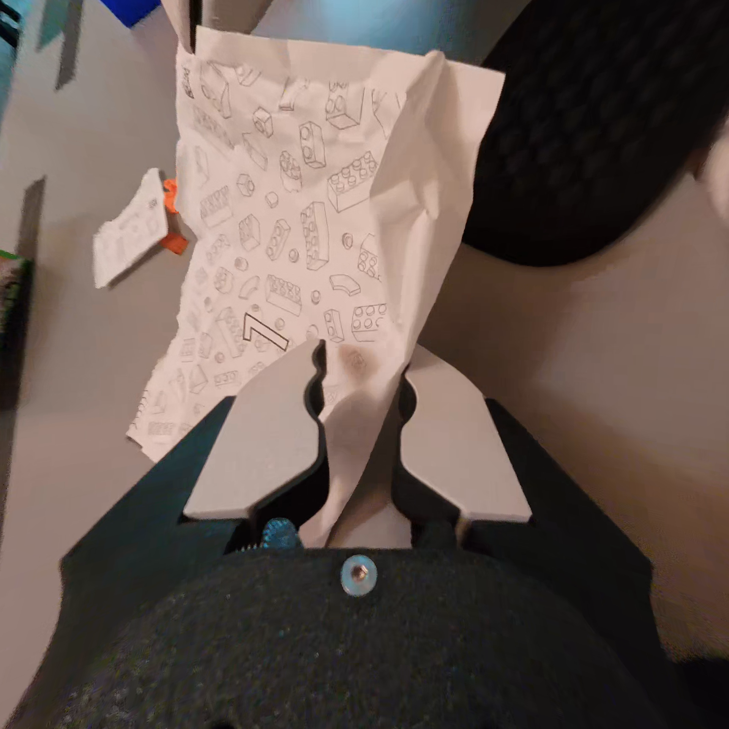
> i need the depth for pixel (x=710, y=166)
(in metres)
Estimated at 0.155 m.
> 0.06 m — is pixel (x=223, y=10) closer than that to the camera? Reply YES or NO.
NO.
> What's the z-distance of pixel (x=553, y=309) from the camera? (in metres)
I'd say 0.163 m.
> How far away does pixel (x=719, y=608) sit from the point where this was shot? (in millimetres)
119 mm or so.
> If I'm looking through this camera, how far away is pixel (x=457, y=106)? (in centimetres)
Its depth is about 8.7 cm.
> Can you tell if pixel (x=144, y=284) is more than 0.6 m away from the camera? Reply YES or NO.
NO.
